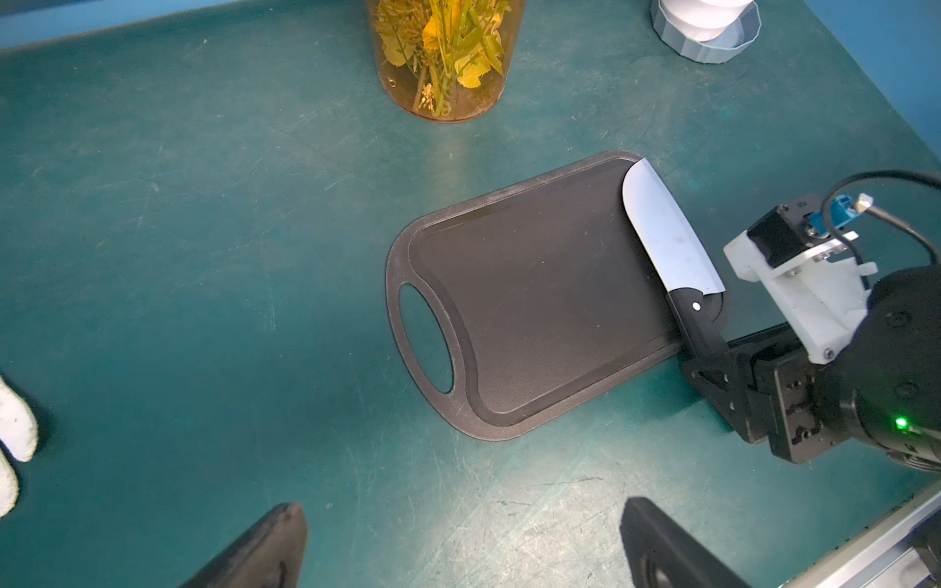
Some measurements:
Q: Sideways move to line up with the knife, please. In mm, please. Digits only. Positive means right.
A: 207
Q: Depth of the knife from the viewer in mm? Digits only.
A: 315
